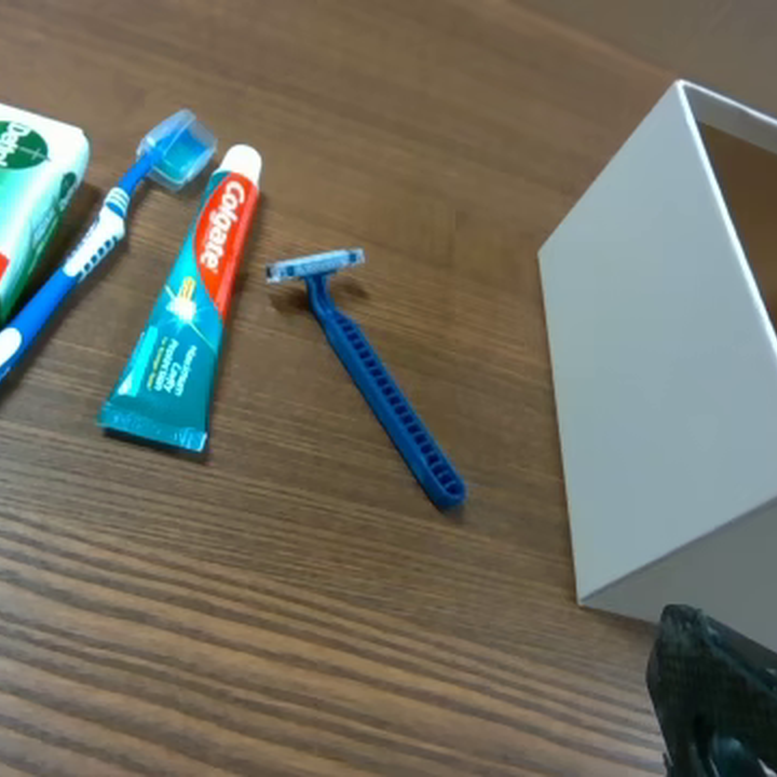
If the image is split into two equal columns numbered 0 and 1 from the right, which holds the toothpaste tube at pixel <156, 406>, column 0 or column 1?
column 1
Which way must the camera pan, right or left, for the toothpaste tube at pixel <156, 406> to arrive at the middle of the frame?
left
